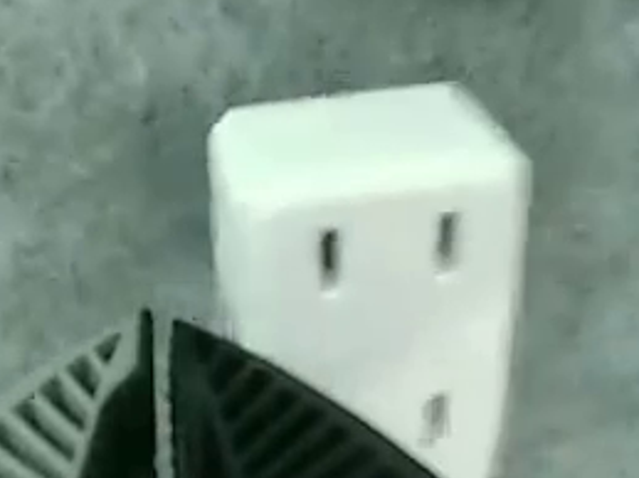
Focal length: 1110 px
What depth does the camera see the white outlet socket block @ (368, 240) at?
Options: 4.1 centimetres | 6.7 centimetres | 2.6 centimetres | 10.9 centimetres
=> 10.9 centimetres
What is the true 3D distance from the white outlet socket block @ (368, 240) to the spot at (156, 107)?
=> 3.1 centimetres
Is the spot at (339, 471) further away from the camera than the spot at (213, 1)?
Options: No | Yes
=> No
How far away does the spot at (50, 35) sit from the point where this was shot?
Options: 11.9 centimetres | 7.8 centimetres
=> 11.9 centimetres
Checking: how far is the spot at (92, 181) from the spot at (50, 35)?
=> 1.7 centimetres
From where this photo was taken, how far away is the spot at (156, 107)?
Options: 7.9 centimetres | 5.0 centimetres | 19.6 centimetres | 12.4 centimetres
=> 12.4 centimetres
